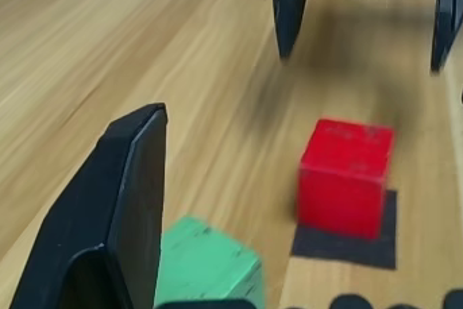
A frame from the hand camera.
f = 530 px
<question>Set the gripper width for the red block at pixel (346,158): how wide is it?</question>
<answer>39 mm, roughly.</answer>
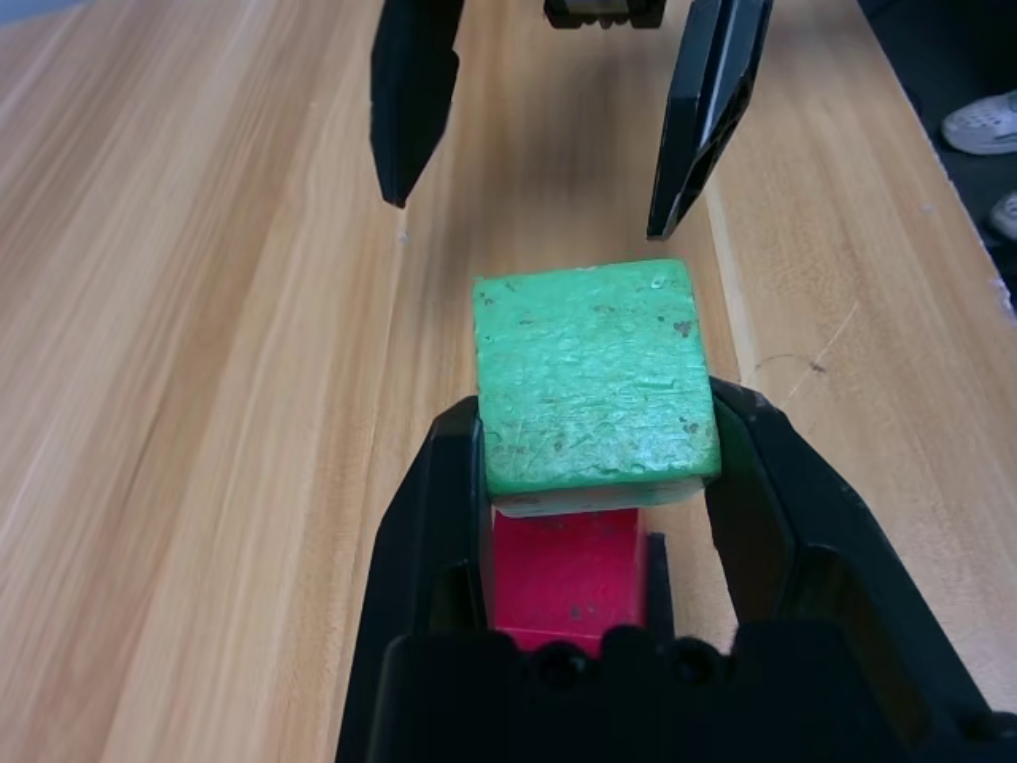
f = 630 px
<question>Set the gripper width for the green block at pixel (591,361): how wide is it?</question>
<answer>38 mm, roughly.</answer>
